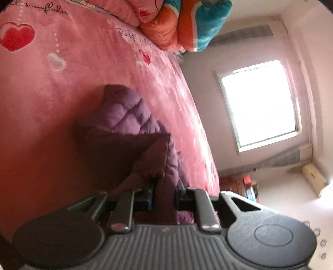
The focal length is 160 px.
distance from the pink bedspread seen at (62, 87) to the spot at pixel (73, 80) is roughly 0.037 m
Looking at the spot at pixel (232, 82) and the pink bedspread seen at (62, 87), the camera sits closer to the pink bedspread seen at (62, 87).
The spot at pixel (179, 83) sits 1.114 m from the camera.
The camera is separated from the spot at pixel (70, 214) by 0.061 m.
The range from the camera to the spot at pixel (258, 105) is 2.198 m.
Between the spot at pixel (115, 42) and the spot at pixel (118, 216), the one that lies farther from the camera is the spot at pixel (115, 42).
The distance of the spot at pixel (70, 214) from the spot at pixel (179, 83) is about 1.177 m.
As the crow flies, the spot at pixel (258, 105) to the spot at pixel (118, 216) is 2.751 m.
